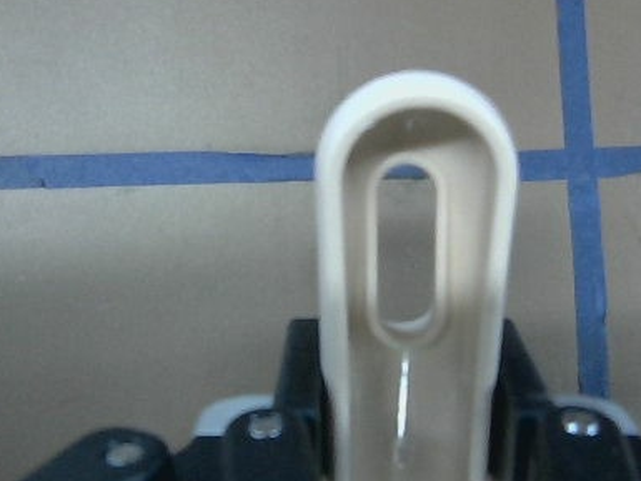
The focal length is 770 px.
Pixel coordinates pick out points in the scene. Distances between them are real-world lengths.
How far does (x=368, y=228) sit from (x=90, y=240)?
11.9cm

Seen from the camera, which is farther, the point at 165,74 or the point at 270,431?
the point at 165,74

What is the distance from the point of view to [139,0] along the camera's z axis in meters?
0.241

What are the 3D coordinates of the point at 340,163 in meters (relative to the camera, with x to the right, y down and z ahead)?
(0.003, -0.013, 0.131)

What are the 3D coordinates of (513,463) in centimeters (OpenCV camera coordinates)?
(3.1, 3.6, 12.6)

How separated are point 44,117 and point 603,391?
0.642 ft

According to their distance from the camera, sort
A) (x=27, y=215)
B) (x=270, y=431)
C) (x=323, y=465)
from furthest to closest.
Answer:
(x=27, y=215) > (x=323, y=465) > (x=270, y=431)

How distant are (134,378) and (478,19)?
0.518 feet

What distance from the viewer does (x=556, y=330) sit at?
246 millimetres

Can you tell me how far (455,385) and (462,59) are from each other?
5.03 inches

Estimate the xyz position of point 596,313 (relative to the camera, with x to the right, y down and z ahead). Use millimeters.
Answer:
(88, 23, 246)

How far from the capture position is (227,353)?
0.791ft

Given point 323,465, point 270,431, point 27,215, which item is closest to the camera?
point 270,431

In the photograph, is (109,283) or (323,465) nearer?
(323,465)

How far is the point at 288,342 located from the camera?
0.143 meters

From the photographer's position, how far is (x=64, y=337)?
0.783ft

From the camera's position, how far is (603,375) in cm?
24.6

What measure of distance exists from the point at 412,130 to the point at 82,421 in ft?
0.498

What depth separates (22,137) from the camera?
23.9 centimetres

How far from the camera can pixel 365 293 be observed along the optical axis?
6.16 inches

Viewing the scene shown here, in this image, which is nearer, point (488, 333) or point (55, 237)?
point (488, 333)

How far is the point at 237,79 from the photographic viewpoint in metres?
0.242

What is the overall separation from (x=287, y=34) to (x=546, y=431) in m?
0.170
